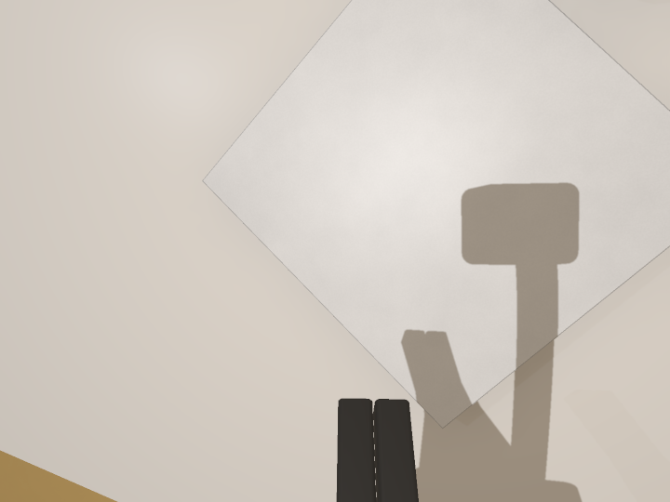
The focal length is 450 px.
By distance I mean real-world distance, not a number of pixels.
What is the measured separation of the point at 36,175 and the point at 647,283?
0.368 metres

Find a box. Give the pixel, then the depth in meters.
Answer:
[455, 184], 0.221 meters

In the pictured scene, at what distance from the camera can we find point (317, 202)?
23.8cm

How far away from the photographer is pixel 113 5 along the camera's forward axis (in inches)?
10.72

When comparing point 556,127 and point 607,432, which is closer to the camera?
point 556,127

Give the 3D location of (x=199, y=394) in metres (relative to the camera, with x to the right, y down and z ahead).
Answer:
(-0.088, 0.093, 0.294)

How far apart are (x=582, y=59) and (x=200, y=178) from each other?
20.9 cm

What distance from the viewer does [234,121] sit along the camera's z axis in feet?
0.867

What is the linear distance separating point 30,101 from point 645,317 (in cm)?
38.4

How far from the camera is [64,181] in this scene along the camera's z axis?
29.7 centimetres

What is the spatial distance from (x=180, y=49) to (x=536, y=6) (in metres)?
0.192

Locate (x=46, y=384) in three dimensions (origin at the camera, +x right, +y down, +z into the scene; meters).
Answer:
(-0.205, 0.095, 0.322)

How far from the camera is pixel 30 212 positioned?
12.05 inches

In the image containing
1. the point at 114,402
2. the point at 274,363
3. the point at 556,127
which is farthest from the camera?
the point at 114,402

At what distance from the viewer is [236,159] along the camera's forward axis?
0.805ft

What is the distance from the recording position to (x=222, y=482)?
0.299m

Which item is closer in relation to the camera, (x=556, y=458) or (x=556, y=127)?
(x=556, y=127)

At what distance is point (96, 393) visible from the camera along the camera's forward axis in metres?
0.313
